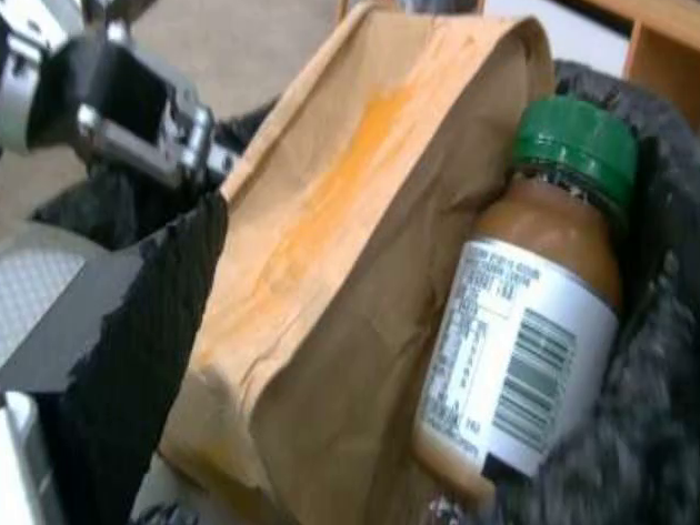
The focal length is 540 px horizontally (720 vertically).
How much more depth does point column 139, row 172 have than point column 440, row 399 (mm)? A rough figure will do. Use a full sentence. The range offset of point column 139, row 172 beyond point column 440, row 399 is 124 mm.
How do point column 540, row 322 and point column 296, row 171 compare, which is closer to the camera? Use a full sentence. Of the two, point column 540, row 322 and point column 296, row 171, the one nearest the camera is point column 540, row 322.
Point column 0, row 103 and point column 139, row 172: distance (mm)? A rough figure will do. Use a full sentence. Between point column 0, row 103 and point column 139, row 172, the distance is 56 mm.
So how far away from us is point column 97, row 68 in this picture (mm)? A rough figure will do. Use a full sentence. In this image, the depth of point column 97, row 68 is roughly 234 mm.
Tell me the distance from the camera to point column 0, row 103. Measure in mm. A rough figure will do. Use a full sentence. Seen from the camera, point column 0, row 103 lies at a depth of 239 mm.
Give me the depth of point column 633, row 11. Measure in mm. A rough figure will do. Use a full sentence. From the lens, point column 633, row 11 is about 985 mm away.
